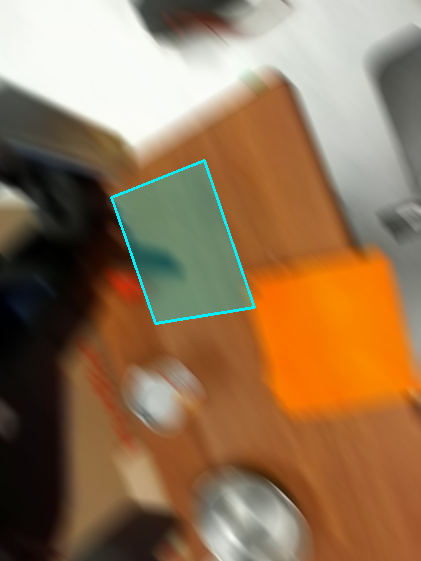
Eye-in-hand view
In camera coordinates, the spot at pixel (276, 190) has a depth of 47.5cm.
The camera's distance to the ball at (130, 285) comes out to 52.3cm.
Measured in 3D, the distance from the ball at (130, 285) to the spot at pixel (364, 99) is 84.1cm.
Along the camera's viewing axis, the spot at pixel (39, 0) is 143.9cm out.
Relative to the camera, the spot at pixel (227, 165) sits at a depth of 49.5cm.
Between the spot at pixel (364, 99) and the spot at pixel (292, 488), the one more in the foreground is the spot at pixel (292, 488).
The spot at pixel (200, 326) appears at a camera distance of 52.8cm.
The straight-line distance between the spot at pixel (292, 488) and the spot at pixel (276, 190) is 35.2cm.
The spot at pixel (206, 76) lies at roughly 123.2cm from the camera.
